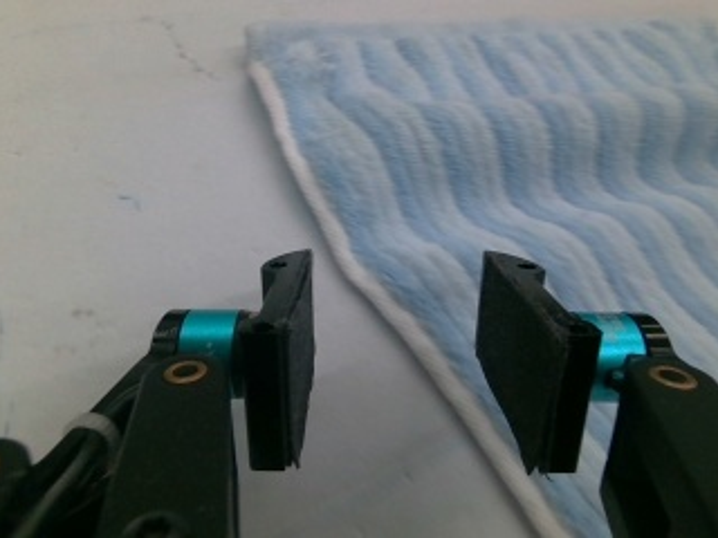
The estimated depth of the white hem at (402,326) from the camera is 12.6 cm.
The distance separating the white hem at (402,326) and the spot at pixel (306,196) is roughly 4.9 cm.
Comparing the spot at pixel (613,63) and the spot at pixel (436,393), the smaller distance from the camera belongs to the spot at pixel (436,393).
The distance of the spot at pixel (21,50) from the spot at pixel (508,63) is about 17.5 cm.
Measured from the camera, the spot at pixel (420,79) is 17.9 cm away.
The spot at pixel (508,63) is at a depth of 19.7 cm.
